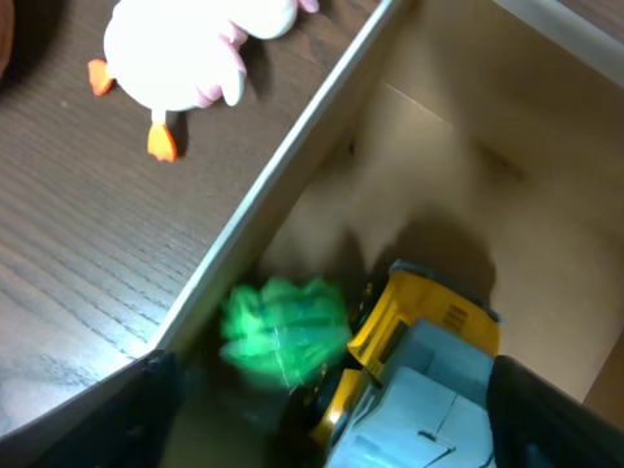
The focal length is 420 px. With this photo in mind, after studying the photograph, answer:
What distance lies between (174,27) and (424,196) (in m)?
0.14

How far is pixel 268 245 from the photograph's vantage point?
0.692 ft

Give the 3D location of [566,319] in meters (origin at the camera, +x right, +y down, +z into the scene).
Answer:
(0.132, 0.044, 0.213)

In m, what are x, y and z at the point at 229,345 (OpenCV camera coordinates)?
(-0.035, 0.047, 0.180)

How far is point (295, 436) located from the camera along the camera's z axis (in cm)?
20.4

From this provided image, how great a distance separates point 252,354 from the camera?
0.17 m

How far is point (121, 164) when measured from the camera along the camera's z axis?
0.21 metres

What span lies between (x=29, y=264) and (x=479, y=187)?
22.9 cm

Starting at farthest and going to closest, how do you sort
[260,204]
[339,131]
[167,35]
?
[339,131] > [167,35] > [260,204]

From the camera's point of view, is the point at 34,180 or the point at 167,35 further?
the point at 34,180

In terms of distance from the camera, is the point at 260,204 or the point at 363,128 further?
the point at 363,128

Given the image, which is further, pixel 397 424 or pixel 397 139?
pixel 397 139

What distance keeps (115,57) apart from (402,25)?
118 millimetres

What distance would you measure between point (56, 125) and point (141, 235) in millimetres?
71

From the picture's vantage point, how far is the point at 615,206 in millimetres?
191

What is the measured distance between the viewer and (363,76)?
150 millimetres

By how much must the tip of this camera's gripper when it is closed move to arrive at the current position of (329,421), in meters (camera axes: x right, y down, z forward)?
(0.003, 0.038, 0.068)

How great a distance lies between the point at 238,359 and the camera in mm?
174

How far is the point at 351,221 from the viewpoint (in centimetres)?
21.4

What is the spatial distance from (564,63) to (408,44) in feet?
0.21

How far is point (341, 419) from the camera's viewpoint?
159mm

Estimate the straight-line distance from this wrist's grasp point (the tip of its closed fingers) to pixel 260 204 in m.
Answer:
0.06

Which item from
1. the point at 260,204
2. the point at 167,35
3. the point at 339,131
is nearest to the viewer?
the point at 260,204

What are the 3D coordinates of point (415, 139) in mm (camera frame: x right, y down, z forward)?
(54, -49, 217)

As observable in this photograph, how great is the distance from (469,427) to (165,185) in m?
0.17

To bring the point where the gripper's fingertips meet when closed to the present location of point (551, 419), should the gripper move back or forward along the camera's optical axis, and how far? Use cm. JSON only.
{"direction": "back", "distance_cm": 2.8}

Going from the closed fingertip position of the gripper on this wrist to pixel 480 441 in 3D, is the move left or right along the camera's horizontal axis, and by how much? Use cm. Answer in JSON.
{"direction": "right", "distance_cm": 5.1}
